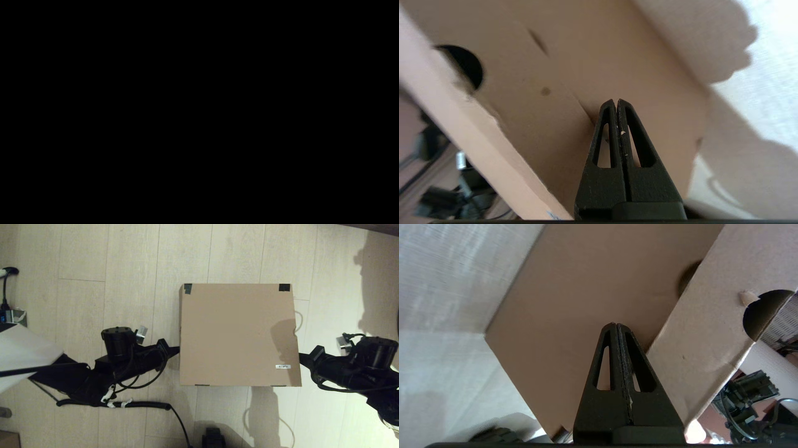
Any idea how far the box wall near (573, 286) is from point (590, 232), in inches? Leave out the unit.
1.6
Camera-to-box wall near (573, 286) range, in inches? Leave out the unit.
6.1
whether point (539, 375) is farther from the viewer than point (735, 296)
(Y/N)
Y.
From where this photo was taken, how far away is point (526, 272), in inches? Leave out the unit.
7.0
Are the camera and point (661, 323) less than 10 inches apart? (Y/N)
Y.
